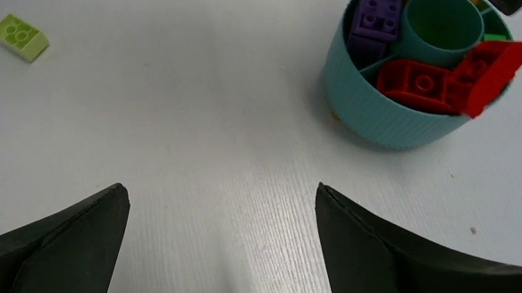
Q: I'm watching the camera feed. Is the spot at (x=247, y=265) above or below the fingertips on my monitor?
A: below
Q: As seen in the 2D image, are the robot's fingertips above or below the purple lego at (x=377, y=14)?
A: below
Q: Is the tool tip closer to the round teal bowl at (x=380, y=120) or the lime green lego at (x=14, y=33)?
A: round teal bowl
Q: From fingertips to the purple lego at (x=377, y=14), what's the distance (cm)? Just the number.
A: 22.1
